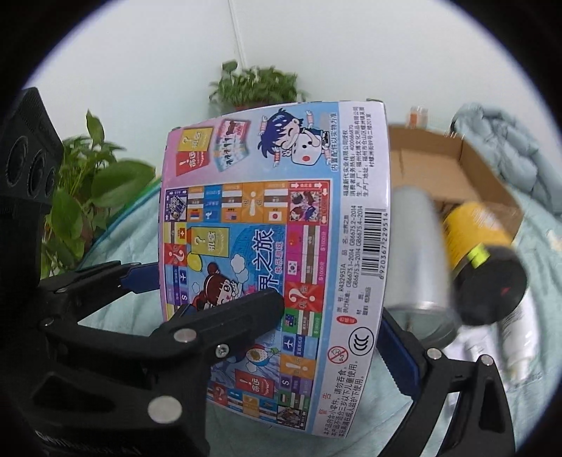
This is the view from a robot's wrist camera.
Which is the far one, the spot at pixel (251, 251) or the spot at pixel (138, 97)? -> the spot at pixel (138, 97)
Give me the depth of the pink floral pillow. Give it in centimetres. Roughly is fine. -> not in view
Where in the image can you see the silver can? -> (418, 253)
Does the spot at pixel (166, 280) sit beyond the 5.2 cm mark from the camera? (yes/no) -> yes
